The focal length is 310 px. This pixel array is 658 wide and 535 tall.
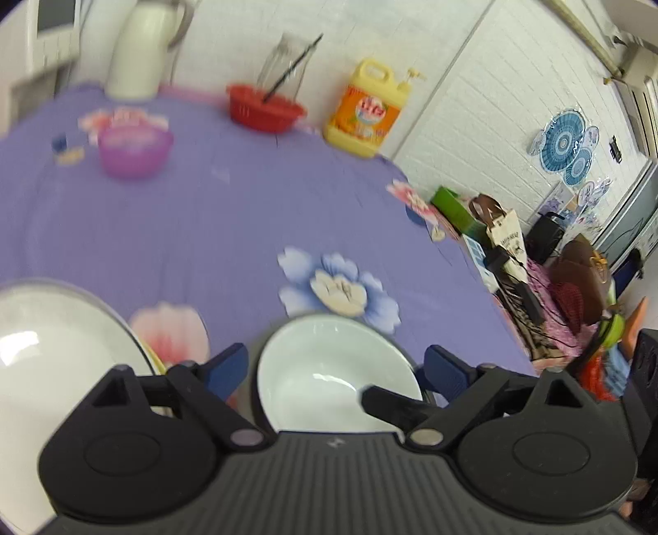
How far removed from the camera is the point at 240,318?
0.802 feet

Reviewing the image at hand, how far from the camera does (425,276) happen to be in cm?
44.0

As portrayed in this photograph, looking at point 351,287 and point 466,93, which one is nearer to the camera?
point 351,287

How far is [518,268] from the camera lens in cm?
89.8

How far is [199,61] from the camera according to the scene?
538mm

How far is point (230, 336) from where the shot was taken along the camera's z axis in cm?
22.7

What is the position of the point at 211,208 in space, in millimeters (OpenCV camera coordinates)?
(-145, -74, 324)

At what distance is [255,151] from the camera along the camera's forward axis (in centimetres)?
48.7

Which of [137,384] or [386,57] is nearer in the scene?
[137,384]

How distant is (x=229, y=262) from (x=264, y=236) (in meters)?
0.065

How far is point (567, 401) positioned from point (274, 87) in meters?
0.654

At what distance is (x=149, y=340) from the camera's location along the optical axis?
0.618 ft

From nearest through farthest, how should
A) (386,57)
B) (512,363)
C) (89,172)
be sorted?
(89,172)
(512,363)
(386,57)

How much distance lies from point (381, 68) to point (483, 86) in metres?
0.386

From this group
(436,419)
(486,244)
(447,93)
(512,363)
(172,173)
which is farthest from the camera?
(486,244)

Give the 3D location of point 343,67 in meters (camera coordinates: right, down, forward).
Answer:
(0.010, -0.519, 0.646)

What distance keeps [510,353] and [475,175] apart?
0.804 metres

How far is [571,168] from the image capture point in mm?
1077

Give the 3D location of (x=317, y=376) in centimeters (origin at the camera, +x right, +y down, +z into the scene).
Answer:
(-1.6, 7.6, 21.9)

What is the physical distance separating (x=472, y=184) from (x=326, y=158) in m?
0.678

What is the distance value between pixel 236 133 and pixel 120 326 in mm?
470

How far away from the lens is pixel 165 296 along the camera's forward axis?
221 millimetres

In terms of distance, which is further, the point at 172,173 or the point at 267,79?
the point at 267,79
